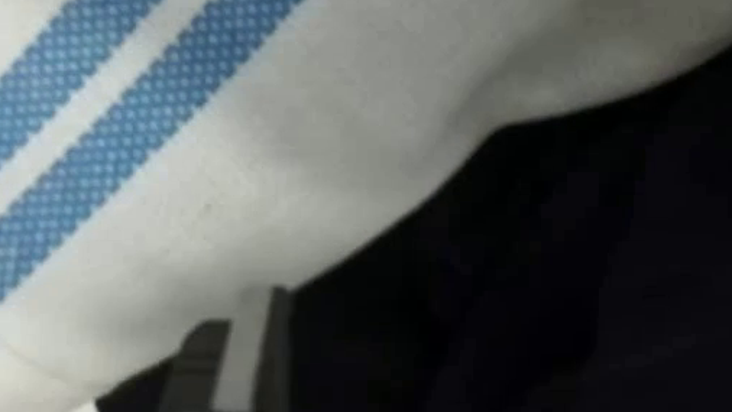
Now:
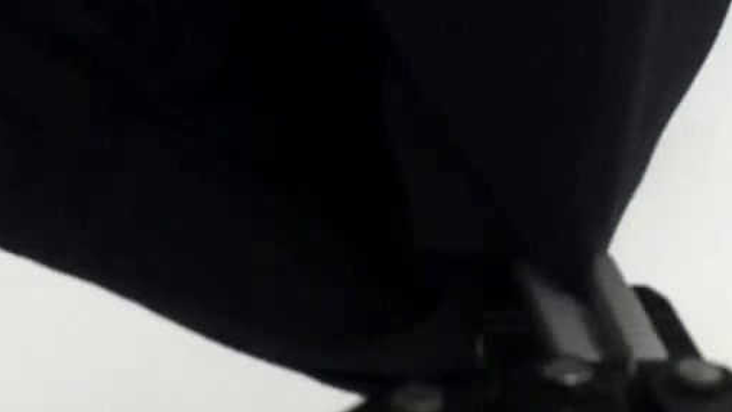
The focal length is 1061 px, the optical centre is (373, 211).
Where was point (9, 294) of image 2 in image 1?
out of view
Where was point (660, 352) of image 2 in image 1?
on the gripper
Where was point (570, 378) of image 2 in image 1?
on the gripper
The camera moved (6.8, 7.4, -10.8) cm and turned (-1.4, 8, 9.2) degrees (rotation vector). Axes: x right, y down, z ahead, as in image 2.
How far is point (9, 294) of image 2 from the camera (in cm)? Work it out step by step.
Match in image 1: out of view, so can't triangulate
Depth by eye: about 33.8 cm
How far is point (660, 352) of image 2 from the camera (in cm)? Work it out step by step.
Match in image 1: it moves with the camera, so can't triangulate
Depth by eye: about 14.1 cm
